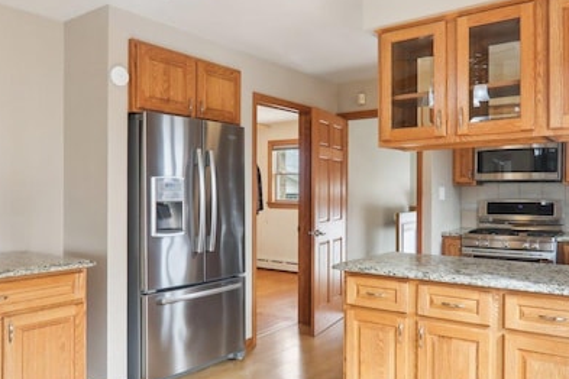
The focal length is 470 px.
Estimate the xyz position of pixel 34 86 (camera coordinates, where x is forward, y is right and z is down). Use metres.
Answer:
(3.08, -1.60, -0.66)

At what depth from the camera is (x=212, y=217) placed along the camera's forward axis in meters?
3.25

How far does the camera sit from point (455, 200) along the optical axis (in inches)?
186

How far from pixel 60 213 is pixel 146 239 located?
0.70m

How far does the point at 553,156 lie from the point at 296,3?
2.70m

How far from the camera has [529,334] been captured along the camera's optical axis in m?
1.90

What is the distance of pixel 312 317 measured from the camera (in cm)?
418

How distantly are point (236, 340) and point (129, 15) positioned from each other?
7.75 feet

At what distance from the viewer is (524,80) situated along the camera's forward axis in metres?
2.07

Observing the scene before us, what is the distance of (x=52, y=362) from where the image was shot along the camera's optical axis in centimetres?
248

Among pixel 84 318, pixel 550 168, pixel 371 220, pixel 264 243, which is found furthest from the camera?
pixel 264 243

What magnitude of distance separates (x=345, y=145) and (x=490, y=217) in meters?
1.59

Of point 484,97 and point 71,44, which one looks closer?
point 484,97

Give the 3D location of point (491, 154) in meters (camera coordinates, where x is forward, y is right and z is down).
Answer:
(4.37, 1.96, -0.33)

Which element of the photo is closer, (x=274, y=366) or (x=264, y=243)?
(x=274, y=366)

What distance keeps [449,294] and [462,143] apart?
2.52ft

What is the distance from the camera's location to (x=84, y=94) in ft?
9.99

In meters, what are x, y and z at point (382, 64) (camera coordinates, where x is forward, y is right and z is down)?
(2.47, 0.52, -0.66)

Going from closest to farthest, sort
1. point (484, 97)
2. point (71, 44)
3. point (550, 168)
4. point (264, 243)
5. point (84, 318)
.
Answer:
1. point (484, 97)
2. point (84, 318)
3. point (71, 44)
4. point (550, 168)
5. point (264, 243)

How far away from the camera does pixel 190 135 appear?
3145 millimetres

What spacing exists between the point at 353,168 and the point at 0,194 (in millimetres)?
3540

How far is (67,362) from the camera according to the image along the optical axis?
2.54m

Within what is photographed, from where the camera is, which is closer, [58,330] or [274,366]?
[58,330]
